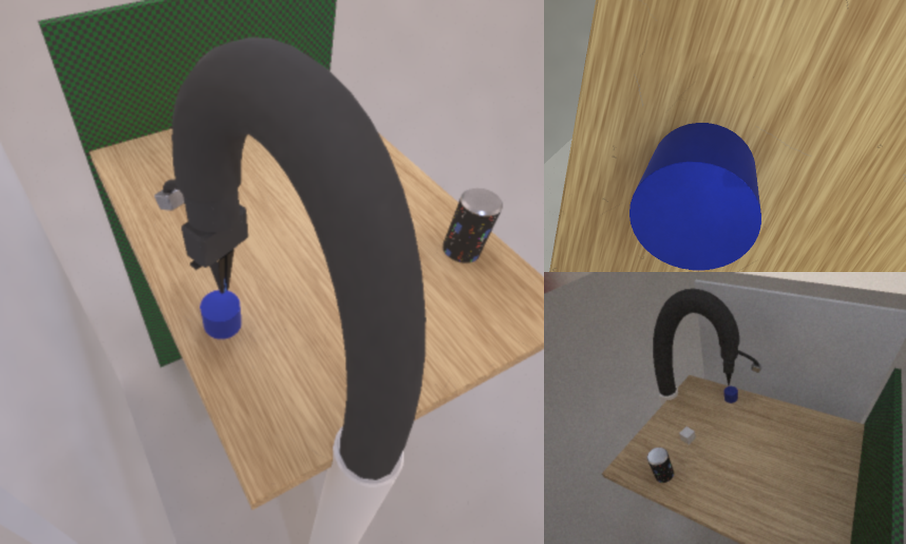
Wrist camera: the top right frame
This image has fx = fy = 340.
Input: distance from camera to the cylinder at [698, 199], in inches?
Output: The cylinder at [698, 199] sits about 6.0 in away.
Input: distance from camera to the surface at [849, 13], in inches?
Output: The surface at [849, 13] sits about 6.6 in away.
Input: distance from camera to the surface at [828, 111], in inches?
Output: The surface at [828, 111] sits about 7.3 in away.
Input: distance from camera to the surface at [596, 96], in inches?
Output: The surface at [596, 96] sits about 7.3 in away.
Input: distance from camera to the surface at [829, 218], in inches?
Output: The surface at [829, 218] sits about 8.3 in away.
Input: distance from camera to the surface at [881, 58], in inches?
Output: The surface at [881, 58] sits about 6.9 in away.
